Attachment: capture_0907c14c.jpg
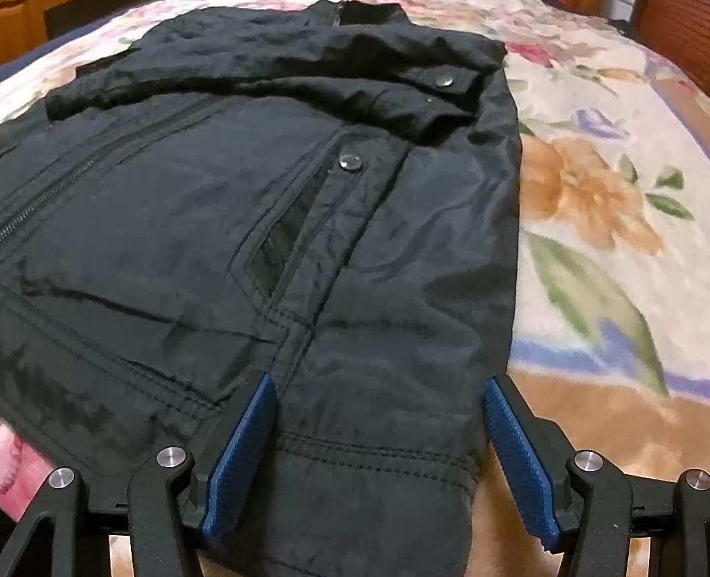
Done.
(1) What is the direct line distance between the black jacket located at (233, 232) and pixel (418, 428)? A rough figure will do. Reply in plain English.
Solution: distance from the black jacket located at (233, 232) to pixel (418, 428) is roughly 11cm
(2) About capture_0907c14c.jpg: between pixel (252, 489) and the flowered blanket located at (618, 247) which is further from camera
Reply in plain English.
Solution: Depth comparison of pixel (252, 489) and the flowered blanket located at (618, 247): the farther is the flowered blanket located at (618, 247).
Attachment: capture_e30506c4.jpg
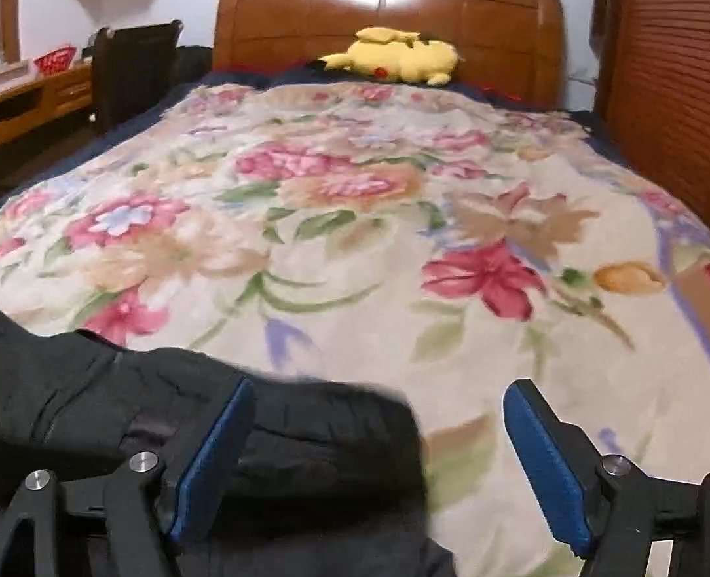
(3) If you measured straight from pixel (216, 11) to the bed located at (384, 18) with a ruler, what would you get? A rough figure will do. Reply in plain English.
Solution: The estimated distance from the bed located at (384, 18) to pixel (216, 11) is 81cm.
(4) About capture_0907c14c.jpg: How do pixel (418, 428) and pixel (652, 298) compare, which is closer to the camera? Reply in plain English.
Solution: Looking at pixel (418, 428) and pixel (652, 298), the camera sits closer to pixel (418, 428).
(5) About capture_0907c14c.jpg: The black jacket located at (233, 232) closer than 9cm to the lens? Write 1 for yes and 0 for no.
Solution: 0
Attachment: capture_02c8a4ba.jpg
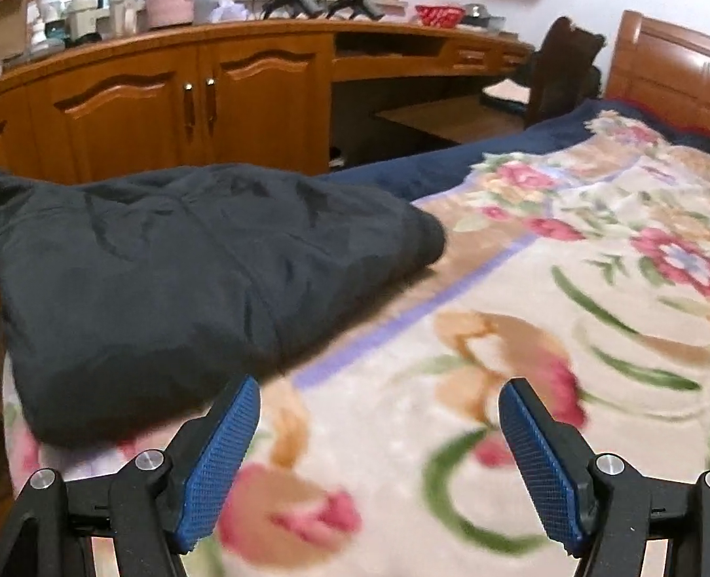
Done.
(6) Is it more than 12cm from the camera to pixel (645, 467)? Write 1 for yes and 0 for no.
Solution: 1
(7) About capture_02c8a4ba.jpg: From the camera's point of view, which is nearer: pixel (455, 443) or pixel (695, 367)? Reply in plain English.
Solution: Between pixel (455, 443) and pixel (695, 367), the one closer to the camera is pixel (455, 443).
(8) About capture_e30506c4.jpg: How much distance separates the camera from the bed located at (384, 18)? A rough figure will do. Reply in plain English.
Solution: The camera is separated from the bed located at (384, 18) by 133cm.
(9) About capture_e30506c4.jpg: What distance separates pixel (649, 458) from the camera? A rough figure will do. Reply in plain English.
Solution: In camera coordinates, pixel (649, 458) has a depth of 22cm.
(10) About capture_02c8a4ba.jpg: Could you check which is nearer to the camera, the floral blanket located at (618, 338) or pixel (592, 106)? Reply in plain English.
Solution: The nearer to the camera, of the floral blanket located at (618, 338) and pixel (592, 106), is the floral blanket located at (618, 338).
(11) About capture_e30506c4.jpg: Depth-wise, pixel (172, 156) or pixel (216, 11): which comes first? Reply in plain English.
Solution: Checking pixel (172, 156) against pixel (216, 11), the one with less depth is pixel (172, 156).
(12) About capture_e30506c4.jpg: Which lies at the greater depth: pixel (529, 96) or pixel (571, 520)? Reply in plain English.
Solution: Given pixel (529, 96) and pixel (571, 520), the farther one from the lens is pixel (529, 96).
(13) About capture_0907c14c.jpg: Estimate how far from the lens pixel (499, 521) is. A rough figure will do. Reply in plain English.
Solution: The distance from the camera to pixel (499, 521) is 11cm.
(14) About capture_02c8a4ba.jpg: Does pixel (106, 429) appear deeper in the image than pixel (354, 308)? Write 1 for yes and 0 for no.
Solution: 0
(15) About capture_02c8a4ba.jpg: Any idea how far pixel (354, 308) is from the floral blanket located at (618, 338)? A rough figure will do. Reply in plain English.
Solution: The vector from pixel (354, 308) to the floral blanket located at (618, 338) has a length of 26cm.
